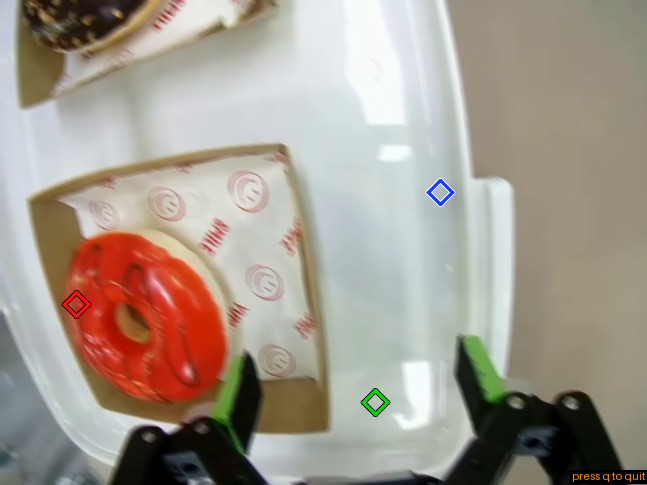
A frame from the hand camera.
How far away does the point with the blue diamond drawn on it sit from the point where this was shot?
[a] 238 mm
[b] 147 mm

b

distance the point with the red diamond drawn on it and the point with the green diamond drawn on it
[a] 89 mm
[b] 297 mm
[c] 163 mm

c

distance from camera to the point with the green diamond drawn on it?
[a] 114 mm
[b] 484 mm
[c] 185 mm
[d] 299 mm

c

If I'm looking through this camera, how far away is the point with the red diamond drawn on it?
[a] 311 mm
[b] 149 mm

b

